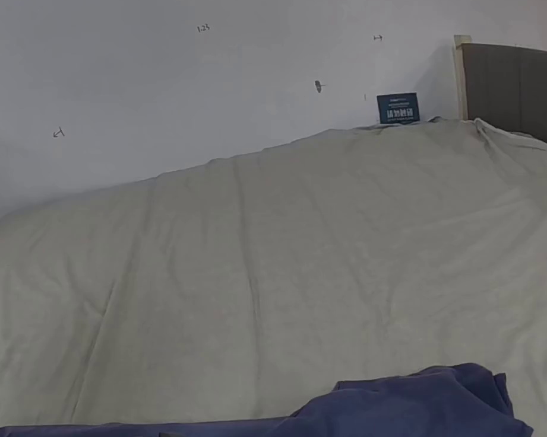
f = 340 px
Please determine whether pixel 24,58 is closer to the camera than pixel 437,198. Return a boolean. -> False
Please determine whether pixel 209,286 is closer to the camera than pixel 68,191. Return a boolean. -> True
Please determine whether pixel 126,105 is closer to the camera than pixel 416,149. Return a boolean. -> False
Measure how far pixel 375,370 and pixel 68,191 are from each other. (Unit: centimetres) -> Around 130.6 cm
